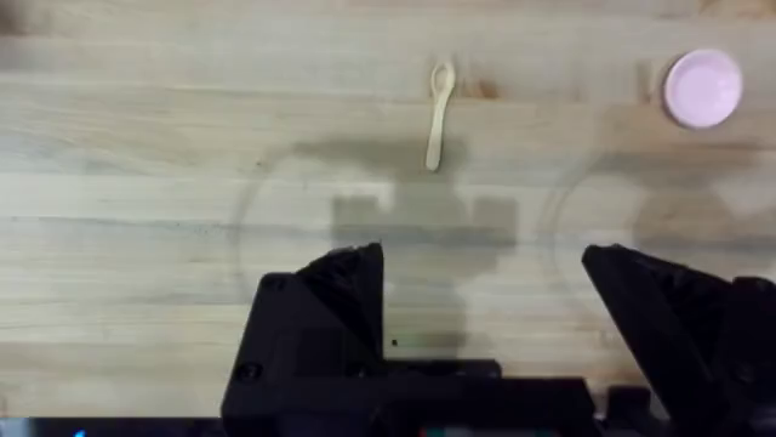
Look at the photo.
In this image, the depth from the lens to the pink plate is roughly 462 mm.
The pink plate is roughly 80 mm across.
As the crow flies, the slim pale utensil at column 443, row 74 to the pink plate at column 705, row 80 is 275 mm.
